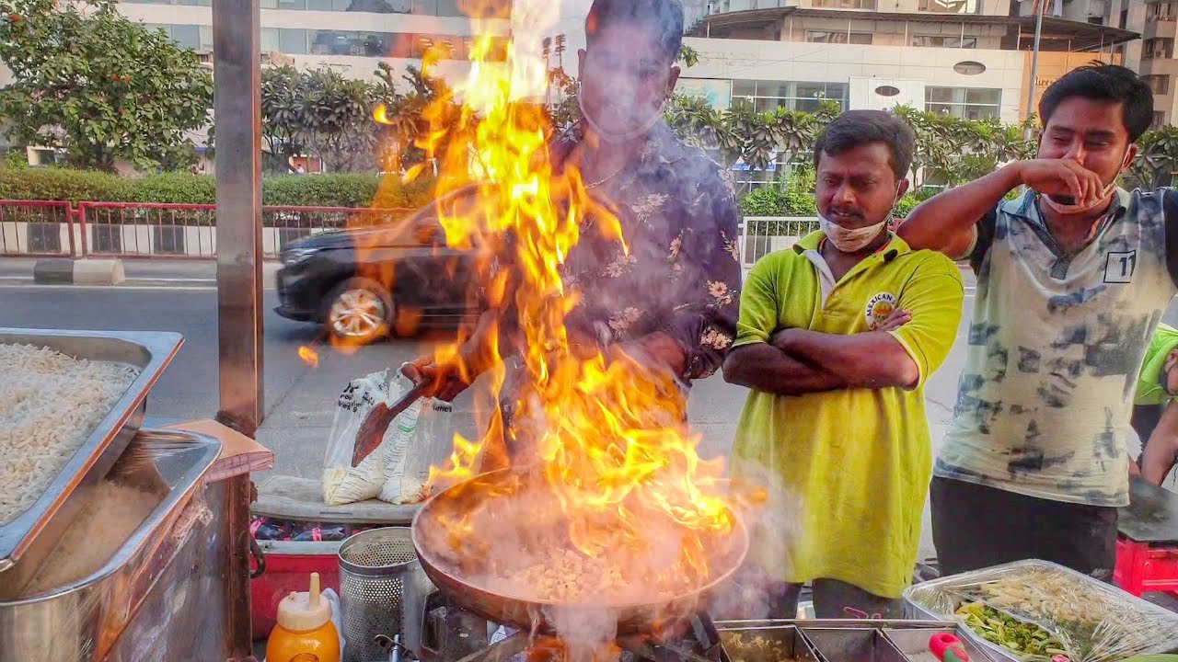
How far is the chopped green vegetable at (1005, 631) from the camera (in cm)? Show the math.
Edges: (959, 602), (1070, 661)
Physical size ≈ 37.6 cm
Size in the image = √((1070 − 959)² + (661 − 602)²) = 126 px
Focal length ≈ 790 px
Distance = focal length × physical size / size in the image = 790 × 37.6 / 126 = 235.7 cm
